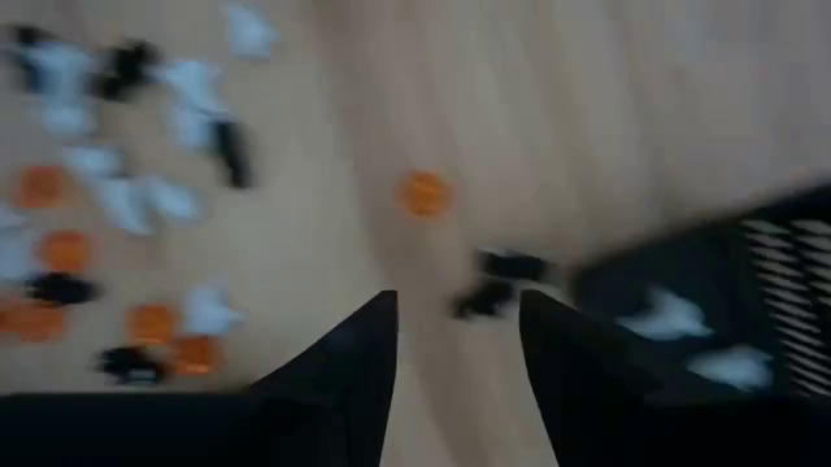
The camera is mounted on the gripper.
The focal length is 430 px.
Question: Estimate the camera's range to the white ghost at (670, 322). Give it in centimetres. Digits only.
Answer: 21.3

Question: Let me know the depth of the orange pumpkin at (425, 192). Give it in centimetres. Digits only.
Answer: 21.6

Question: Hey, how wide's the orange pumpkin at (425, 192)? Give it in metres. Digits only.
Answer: 0.025

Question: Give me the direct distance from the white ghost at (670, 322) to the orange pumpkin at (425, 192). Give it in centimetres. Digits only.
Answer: 14.1

